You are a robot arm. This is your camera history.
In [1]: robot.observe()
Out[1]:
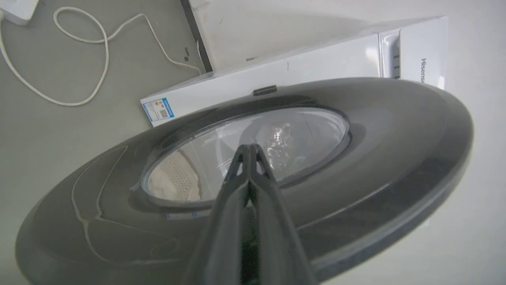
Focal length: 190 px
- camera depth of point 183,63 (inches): 36.2
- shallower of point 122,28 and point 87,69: point 87,69
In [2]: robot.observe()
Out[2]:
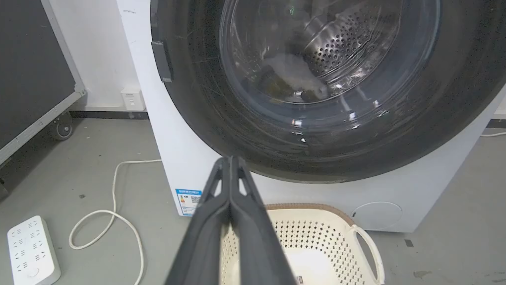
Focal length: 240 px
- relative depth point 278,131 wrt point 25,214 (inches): -9.1
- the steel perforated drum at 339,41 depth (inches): 16.7
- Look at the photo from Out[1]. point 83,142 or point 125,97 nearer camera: point 83,142
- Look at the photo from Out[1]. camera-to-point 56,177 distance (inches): 17.3
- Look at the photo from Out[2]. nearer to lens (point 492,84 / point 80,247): point 492,84
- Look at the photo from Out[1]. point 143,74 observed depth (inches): 27.7
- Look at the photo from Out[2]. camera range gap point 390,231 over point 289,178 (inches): 5.8
